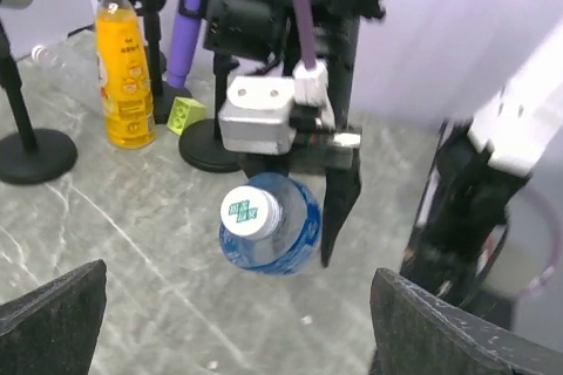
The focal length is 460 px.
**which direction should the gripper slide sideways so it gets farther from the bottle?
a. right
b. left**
b

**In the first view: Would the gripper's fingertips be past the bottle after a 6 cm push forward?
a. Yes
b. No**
b

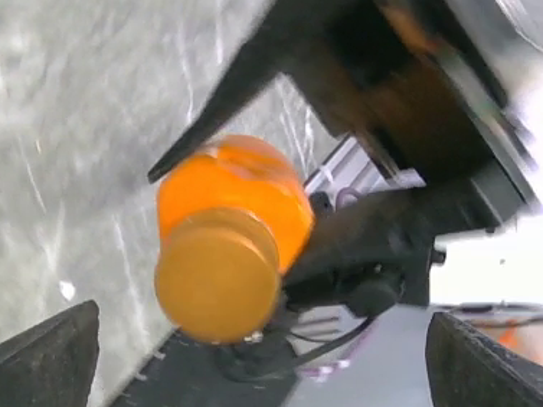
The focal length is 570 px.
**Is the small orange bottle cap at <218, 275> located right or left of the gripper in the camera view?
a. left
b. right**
a

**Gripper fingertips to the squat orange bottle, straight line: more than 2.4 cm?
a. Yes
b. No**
a

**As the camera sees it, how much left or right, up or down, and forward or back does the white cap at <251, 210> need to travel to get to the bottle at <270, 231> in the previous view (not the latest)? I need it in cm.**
Right: 1.1 cm, then down: 1.2 cm, then forward: 0.8 cm

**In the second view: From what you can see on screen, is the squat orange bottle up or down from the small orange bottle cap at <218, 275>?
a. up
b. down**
a

